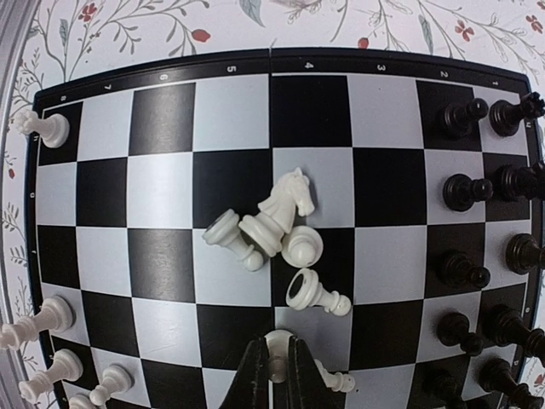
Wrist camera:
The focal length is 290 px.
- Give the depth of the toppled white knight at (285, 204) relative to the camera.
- 102 mm.
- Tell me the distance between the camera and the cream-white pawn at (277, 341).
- 100 mm.
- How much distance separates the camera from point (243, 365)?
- 75 mm.
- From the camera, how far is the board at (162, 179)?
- 115 mm.
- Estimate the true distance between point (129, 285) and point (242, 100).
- 94 mm.
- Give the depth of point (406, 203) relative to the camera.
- 108 mm.
